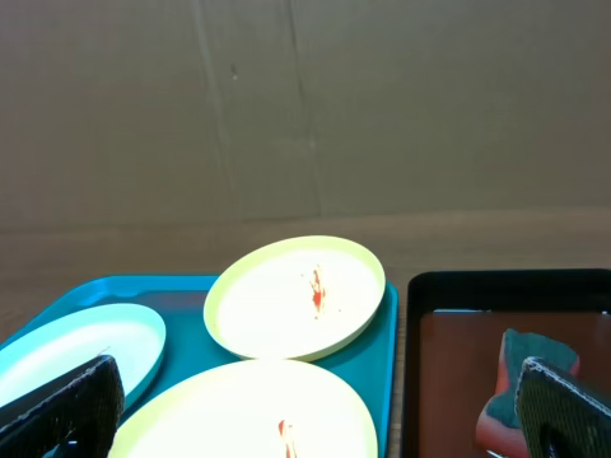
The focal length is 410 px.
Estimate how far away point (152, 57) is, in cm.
61.5
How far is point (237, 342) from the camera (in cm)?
39.1
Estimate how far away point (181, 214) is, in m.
0.722
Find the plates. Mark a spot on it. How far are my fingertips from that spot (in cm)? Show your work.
Where the fingertips would meet: at (316, 378), depth ≈ 9.5 cm
Plates: at (294, 295), depth ≈ 44.4 cm
Forward = object depth − fingertip depth = 44.4 − 9.5 = 34.9 cm
Right of the fingertips ≈ -2.4 cm
Down from the fingertips ≈ 3.9 cm
Straight-line distance = √(forward² + right² + down²) = √(34.9² + (-2.4)² + 3.9²) = 35.2 cm
